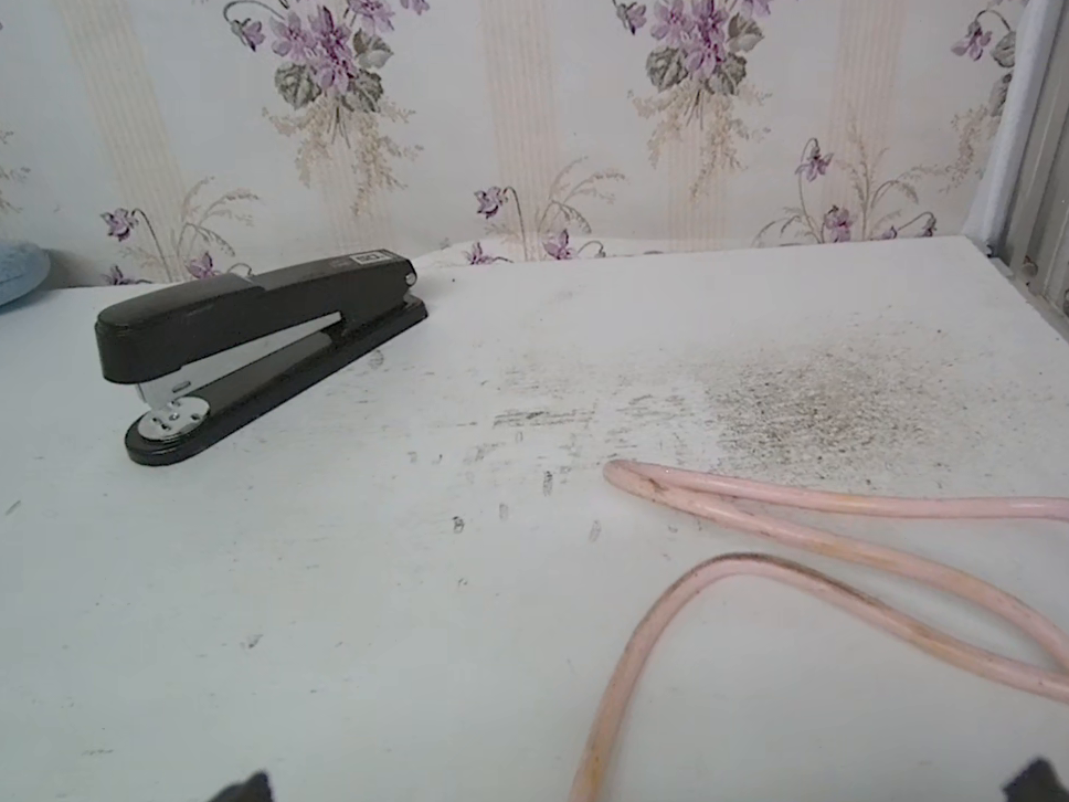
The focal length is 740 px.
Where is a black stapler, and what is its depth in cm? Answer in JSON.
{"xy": [222, 345], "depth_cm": 32.4}
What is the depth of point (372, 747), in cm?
22.1
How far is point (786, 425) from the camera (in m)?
0.334
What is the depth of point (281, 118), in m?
0.448
